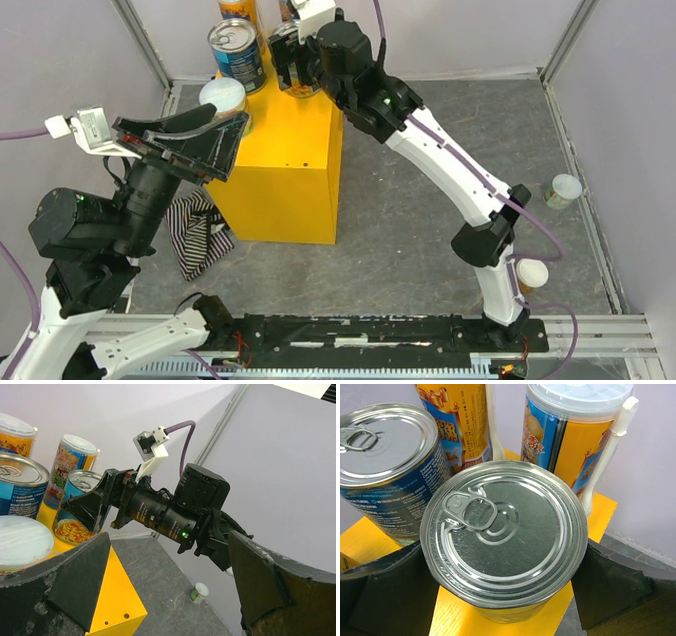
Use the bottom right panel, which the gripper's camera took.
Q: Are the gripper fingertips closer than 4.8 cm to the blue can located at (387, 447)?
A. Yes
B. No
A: B
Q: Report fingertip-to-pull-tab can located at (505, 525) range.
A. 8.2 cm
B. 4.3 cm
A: B
